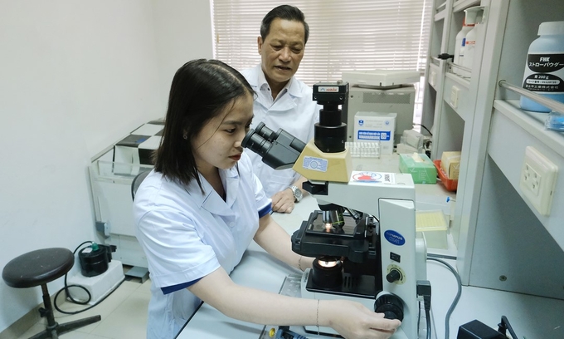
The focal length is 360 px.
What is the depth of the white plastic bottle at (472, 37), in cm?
134.1
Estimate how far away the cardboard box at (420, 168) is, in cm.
182.3
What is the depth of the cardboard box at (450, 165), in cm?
167.3
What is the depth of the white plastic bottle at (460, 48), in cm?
152.5
